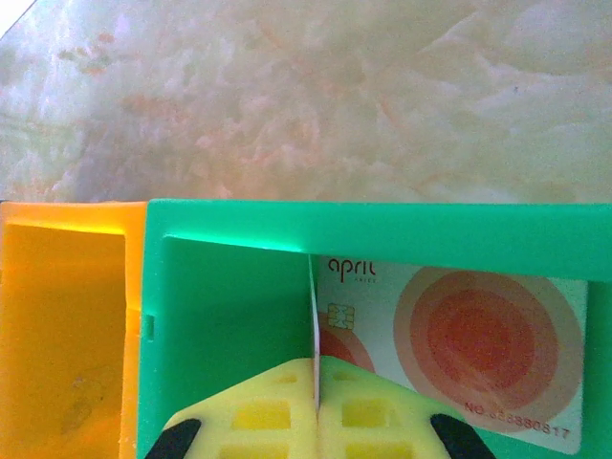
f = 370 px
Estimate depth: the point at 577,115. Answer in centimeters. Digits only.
11

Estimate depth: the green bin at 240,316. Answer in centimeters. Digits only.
12

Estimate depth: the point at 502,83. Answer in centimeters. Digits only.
12

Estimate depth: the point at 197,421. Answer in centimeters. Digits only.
6

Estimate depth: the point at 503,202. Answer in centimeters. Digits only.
12

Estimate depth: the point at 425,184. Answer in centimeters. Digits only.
14

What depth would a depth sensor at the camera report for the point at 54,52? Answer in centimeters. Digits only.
33

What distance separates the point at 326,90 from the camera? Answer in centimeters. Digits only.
17

